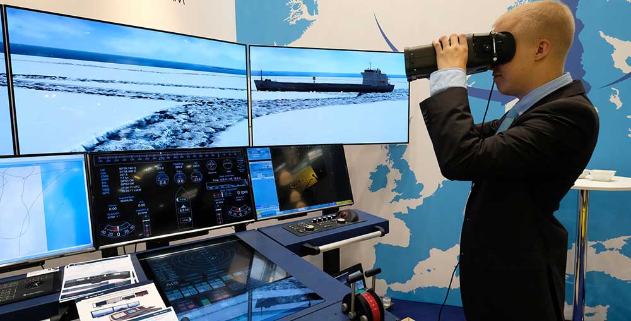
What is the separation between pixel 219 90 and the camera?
1.98 metres

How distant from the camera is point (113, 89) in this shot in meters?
1.65

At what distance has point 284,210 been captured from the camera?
5.98 ft

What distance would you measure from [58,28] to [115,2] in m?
0.48

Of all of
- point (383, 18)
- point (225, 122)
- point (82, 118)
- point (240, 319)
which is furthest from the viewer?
point (383, 18)

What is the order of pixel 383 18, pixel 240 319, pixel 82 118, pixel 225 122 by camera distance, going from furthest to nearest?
pixel 383 18, pixel 225 122, pixel 82 118, pixel 240 319

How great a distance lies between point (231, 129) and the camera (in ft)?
6.70

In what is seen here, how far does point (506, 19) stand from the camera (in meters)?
1.01

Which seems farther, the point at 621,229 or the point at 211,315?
the point at 621,229

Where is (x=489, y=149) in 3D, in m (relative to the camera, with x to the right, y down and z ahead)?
(0.46, -0.03, 0.89)

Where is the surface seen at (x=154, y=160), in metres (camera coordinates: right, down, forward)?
(-0.72, 0.00, 1.50)

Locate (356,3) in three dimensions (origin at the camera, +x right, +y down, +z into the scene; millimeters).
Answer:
(305, -1159, 2475)

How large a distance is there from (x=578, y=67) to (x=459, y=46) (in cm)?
172

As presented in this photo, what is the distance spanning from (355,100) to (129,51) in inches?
53.2

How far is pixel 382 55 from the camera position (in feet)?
7.36

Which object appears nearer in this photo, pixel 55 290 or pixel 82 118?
pixel 55 290

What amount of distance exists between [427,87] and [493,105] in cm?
47

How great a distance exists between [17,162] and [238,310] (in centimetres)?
98

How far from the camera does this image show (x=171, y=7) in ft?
7.09

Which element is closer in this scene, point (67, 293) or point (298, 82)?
point (67, 293)

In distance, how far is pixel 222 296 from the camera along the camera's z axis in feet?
3.37

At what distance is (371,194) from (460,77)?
1.79 metres

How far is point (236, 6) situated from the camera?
8.70ft
